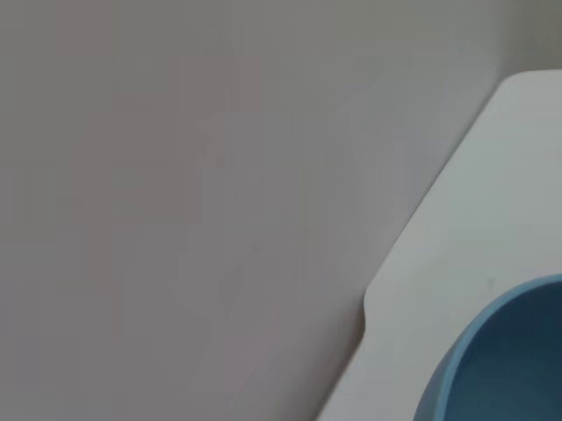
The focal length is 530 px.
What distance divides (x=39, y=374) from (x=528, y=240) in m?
0.384

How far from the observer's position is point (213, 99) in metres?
0.339

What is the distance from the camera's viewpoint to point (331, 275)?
450 mm

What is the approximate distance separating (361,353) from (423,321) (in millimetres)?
59

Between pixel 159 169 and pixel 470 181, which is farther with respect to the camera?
pixel 470 181

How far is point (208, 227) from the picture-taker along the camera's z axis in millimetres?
347

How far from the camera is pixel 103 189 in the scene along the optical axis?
0.943ft

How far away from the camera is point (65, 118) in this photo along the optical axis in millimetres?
268

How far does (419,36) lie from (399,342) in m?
0.296

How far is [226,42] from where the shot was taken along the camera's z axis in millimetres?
341

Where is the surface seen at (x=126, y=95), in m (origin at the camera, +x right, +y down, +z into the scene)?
(-0.080, -0.064, 0.292)

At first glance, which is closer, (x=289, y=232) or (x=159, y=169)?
(x=159, y=169)

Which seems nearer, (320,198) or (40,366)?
(40,366)

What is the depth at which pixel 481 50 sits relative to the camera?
2.088 ft

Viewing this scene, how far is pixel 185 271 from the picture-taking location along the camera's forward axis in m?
0.335

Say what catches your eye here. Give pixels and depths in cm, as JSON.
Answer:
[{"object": "grey wall", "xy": [176, 210], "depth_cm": 32.6}]

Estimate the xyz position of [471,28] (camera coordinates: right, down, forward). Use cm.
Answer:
(22.3, -21.0, 61.3)

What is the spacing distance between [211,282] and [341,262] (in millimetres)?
146
